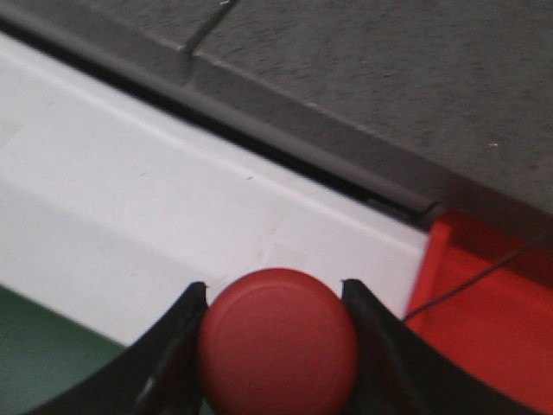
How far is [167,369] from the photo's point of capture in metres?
0.07

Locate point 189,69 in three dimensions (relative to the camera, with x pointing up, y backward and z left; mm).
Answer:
(98, -327, 64)

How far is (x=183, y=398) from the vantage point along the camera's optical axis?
85 mm

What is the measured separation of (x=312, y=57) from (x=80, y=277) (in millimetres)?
239

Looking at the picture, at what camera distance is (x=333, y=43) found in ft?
1.10

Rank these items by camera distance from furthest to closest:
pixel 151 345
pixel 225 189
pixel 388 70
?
pixel 225 189 > pixel 388 70 > pixel 151 345

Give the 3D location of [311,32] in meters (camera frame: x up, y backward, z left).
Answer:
(0.130, -0.338, -0.030)

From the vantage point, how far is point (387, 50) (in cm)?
33.9

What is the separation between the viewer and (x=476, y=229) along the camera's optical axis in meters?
0.34

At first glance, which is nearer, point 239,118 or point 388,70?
point 388,70

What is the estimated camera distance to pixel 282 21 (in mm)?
339

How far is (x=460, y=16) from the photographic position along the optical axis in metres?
0.37

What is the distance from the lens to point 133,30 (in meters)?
0.32

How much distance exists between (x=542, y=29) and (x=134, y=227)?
0.39 metres

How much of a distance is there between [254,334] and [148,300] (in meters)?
0.25

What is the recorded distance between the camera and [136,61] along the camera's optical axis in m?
0.35

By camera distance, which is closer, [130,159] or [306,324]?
[306,324]

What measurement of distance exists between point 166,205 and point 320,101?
6.05 inches

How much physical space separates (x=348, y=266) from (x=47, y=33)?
13.80 inches

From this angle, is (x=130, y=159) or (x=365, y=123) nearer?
(x=365, y=123)

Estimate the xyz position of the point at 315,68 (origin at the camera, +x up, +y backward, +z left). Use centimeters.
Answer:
(9.6, -31.9, -3.2)

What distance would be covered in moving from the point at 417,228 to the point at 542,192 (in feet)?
0.34

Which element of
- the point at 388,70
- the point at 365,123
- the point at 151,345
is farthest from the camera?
the point at 388,70
